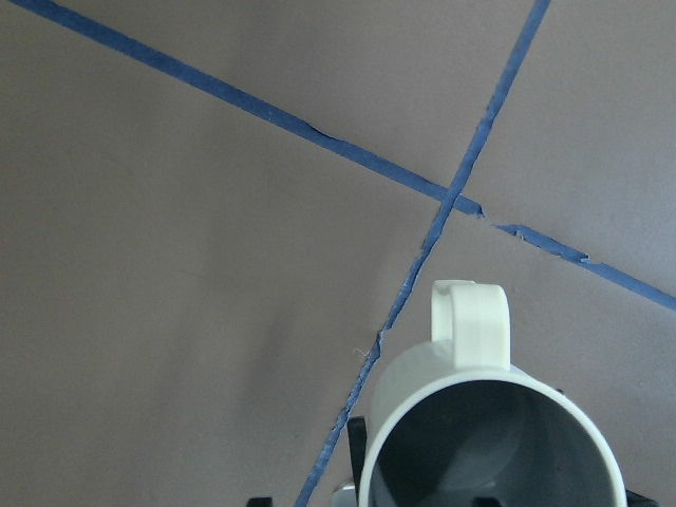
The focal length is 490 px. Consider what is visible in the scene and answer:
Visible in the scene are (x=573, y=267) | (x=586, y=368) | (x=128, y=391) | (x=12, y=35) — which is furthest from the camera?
(x=586, y=368)

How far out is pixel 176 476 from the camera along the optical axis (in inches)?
13.95

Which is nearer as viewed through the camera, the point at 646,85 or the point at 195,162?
the point at 195,162

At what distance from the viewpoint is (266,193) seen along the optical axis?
31.7cm

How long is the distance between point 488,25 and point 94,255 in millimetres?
290

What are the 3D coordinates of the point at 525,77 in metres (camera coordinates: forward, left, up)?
(0.329, -0.125, 0.120)

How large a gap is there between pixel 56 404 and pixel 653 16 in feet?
1.581

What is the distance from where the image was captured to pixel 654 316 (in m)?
0.399

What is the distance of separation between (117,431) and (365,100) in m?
0.278

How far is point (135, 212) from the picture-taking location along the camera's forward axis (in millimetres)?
306

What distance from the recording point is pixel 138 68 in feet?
0.937

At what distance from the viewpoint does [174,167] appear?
0.303 m

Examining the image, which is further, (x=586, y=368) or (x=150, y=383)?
(x=586, y=368)

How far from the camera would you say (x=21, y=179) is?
11.38 inches

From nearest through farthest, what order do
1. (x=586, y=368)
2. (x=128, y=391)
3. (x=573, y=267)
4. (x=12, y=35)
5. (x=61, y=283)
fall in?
(x=12, y=35) → (x=61, y=283) → (x=128, y=391) → (x=573, y=267) → (x=586, y=368)

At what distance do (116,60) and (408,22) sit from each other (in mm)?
176

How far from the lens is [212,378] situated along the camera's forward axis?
1.119 ft

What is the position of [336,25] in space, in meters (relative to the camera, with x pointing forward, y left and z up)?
(0.299, 0.001, 0.141)

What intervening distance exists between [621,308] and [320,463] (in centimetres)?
26.6

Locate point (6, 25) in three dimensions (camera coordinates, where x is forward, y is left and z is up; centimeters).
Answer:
(26.8, 18.3, 12.7)

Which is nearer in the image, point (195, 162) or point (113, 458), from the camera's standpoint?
point (195, 162)

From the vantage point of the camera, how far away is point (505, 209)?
13.78 inches

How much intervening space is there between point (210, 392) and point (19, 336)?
12.6cm
